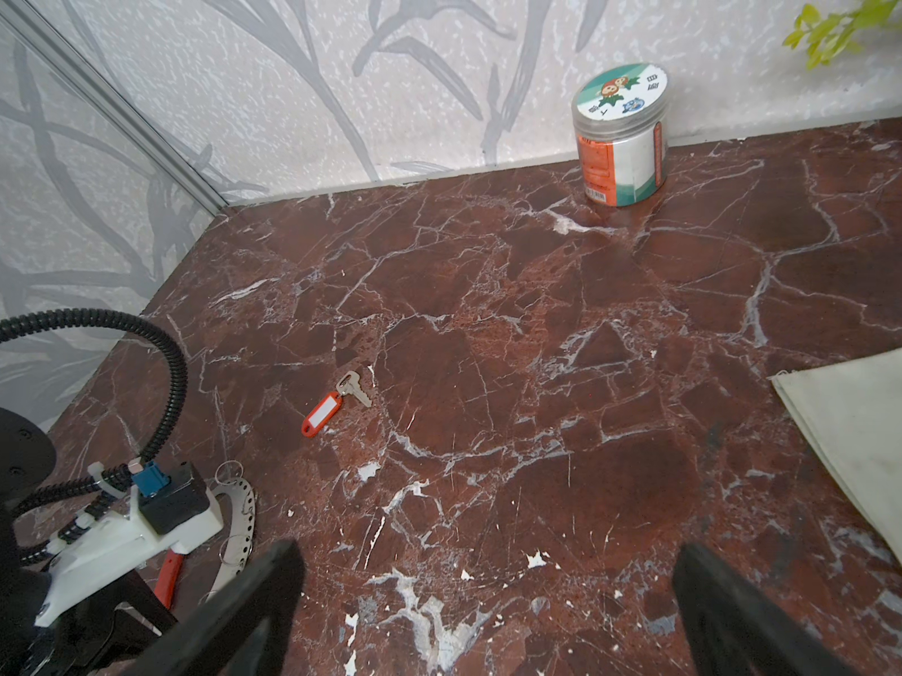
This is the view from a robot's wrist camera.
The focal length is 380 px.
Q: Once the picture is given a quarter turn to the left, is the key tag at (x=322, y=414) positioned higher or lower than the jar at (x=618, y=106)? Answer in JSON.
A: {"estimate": "lower"}
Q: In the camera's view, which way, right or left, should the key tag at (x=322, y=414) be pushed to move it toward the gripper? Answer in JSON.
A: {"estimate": "right"}
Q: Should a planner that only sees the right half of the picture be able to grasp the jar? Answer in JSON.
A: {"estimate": "yes"}
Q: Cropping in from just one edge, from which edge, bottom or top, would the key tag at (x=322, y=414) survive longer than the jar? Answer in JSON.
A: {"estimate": "top"}
